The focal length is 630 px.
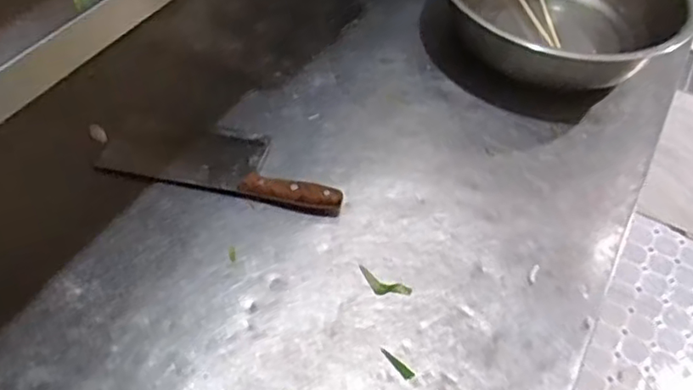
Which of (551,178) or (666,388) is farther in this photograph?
(666,388)

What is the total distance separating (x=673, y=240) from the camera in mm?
1748

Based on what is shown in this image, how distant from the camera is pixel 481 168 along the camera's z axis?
77.0cm

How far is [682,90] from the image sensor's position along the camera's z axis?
239.2cm

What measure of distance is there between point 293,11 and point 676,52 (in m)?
0.525

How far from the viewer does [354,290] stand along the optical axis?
67.3 centimetres

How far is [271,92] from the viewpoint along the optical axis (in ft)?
2.704

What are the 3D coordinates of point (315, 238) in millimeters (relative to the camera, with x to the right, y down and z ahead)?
(-35, 49, 706)

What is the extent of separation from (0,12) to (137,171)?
0.723ft

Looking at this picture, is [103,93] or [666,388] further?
[666,388]

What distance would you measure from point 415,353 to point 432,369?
23 millimetres

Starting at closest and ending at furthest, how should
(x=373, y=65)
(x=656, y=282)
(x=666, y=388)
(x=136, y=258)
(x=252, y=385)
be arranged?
1. (x=252, y=385)
2. (x=136, y=258)
3. (x=373, y=65)
4. (x=666, y=388)
5. (x=656, y=282)

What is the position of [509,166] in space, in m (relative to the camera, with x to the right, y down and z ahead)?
(0.203, -0.035, 0.782)

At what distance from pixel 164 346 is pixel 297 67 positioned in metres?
0.417

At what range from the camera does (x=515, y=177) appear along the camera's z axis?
772 mm

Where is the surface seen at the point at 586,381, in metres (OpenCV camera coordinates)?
(0.543, 0.424, 1.425)

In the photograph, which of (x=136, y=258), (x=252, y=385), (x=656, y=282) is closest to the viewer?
(x=252, y=385)

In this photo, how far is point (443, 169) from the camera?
769 mm

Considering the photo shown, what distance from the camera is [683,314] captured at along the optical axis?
5.174ft

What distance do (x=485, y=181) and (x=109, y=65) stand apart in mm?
497

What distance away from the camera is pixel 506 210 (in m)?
0.734

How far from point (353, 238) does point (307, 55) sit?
11.87 inches

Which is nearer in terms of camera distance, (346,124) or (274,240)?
(274,240)
